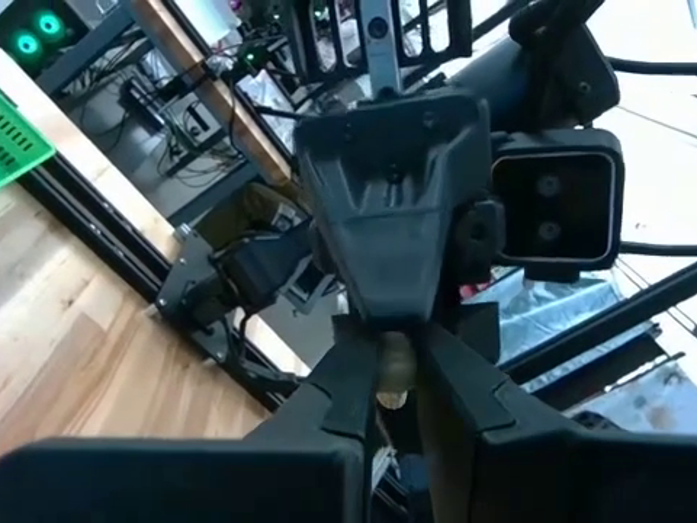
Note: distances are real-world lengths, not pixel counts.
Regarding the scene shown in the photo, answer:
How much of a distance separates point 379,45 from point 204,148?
2.797 meters

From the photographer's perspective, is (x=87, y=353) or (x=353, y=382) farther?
(x=87, y=353)

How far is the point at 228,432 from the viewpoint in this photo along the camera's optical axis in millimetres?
595

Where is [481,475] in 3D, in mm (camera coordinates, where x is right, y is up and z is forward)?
(18, -30, 65)

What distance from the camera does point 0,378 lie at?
1.260ft

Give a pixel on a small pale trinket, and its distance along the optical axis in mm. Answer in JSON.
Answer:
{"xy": [394, 369], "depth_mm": 98}

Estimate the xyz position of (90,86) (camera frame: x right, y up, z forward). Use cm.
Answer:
(-125.8, 85.5, 229.0)

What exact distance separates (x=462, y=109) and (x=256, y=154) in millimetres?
1499

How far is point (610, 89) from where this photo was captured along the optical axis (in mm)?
222

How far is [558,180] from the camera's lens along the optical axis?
7.41 inches

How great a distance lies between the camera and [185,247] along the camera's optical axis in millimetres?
709

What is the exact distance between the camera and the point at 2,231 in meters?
0.465

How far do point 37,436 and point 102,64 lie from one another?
7.814 feet

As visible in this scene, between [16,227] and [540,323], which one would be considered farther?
[540,323]

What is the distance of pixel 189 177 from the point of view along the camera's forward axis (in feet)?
9.284

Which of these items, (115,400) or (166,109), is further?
(166,109)

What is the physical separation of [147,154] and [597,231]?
2.764m

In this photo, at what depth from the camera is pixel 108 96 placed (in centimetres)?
236.0
